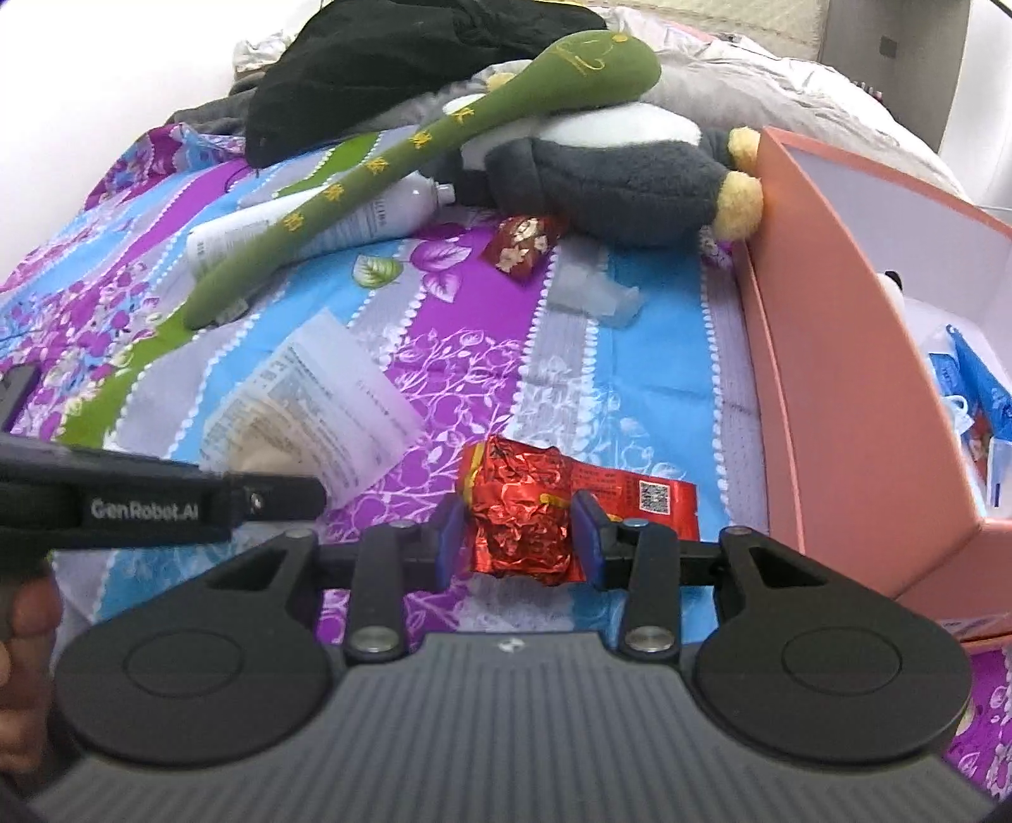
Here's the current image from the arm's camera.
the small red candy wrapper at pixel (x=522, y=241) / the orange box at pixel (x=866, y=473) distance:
268 mm.
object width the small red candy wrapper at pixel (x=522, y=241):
41 mm.
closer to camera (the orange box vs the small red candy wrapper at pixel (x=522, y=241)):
The orange box.
